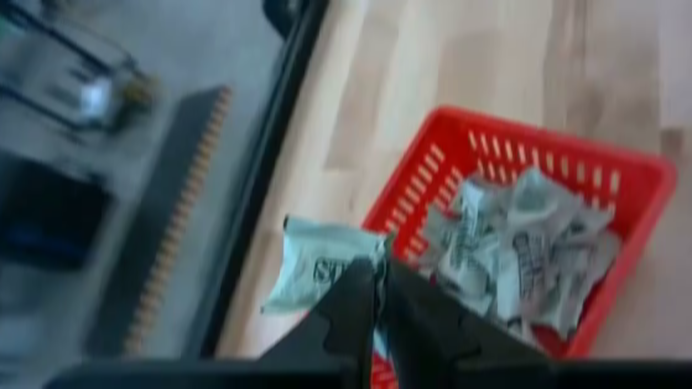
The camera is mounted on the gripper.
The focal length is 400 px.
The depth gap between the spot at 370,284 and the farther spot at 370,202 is 20.0cm.
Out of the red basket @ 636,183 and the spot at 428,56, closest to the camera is the red basket @ 636,183.
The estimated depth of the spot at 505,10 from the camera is 29.2cm.
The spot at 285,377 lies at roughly 3.4cm from the camera.
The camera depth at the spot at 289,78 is 37.7cm.
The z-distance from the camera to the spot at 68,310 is 204.7cm.
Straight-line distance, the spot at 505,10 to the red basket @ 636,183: 18.2cm.
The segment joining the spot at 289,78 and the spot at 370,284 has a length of 32.3cm.
